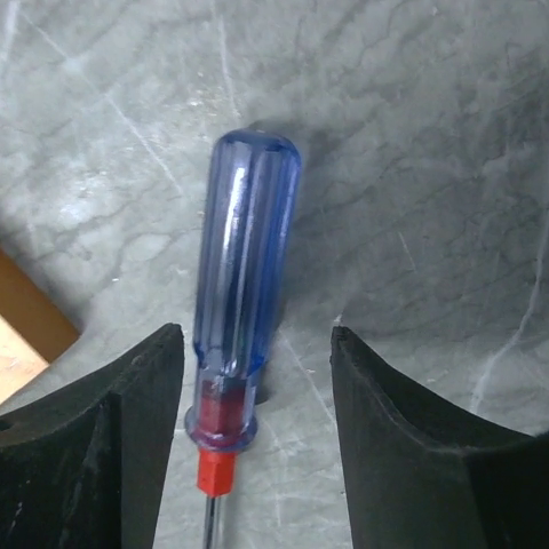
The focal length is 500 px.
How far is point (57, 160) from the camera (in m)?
0.150
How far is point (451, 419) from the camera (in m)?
0.078
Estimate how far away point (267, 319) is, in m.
0.140
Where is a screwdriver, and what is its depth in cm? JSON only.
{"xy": [256, 162], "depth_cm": 12.1}
